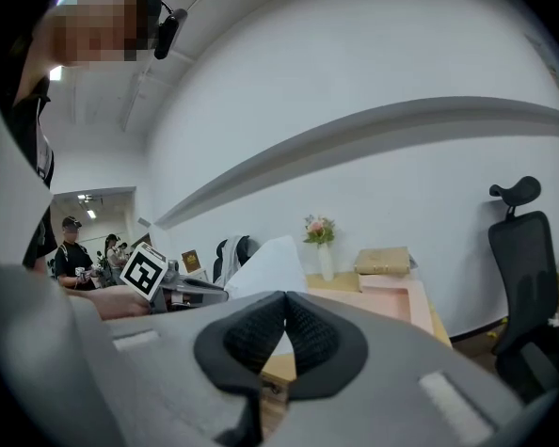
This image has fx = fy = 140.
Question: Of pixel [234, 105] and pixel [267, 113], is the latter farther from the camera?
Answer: no

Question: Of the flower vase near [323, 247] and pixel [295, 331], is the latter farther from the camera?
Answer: no

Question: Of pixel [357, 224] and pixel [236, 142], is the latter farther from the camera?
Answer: yes

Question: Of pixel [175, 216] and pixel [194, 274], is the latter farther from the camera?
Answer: no

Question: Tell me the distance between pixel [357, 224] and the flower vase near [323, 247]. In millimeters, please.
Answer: Roughly 220 mm.

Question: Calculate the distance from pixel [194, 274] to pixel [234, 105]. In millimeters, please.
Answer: I get 1611 mm.

